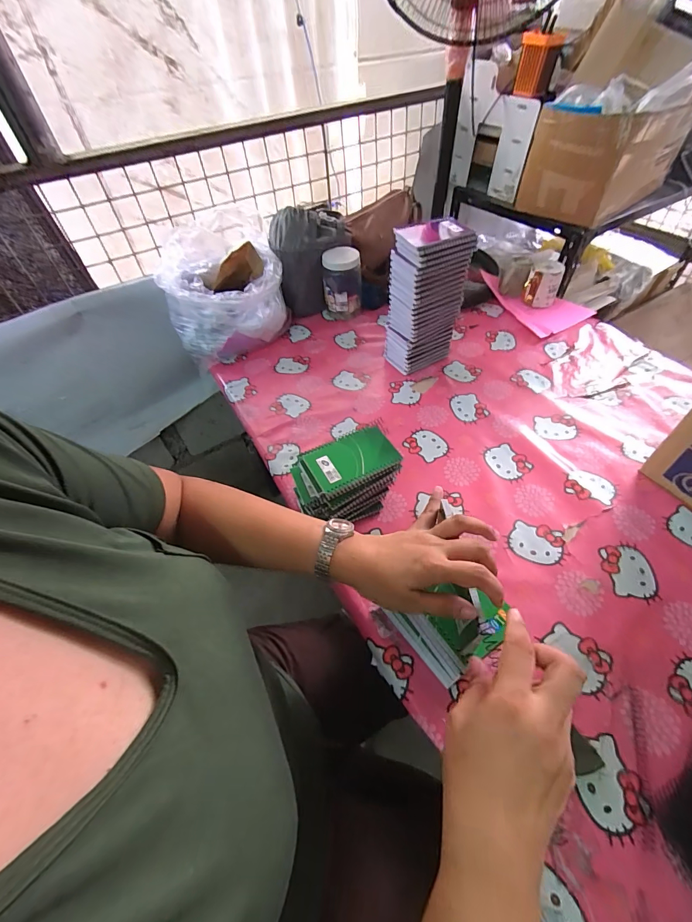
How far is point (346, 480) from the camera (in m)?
0.568
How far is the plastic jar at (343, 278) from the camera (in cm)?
103.2
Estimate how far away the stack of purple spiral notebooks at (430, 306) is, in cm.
82.1
